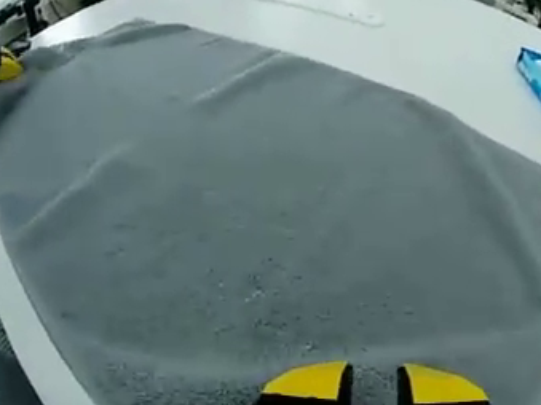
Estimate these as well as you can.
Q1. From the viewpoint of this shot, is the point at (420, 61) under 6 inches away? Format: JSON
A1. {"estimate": false}

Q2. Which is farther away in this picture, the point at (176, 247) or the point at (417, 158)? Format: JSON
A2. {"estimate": "point at (417, 158)"}

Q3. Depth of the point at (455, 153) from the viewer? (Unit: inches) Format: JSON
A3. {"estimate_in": 9}

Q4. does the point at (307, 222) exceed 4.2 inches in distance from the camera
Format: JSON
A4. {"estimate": true}

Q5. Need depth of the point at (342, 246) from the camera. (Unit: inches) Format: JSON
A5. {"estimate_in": 7}

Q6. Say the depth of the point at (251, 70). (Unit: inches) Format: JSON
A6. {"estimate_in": 13}

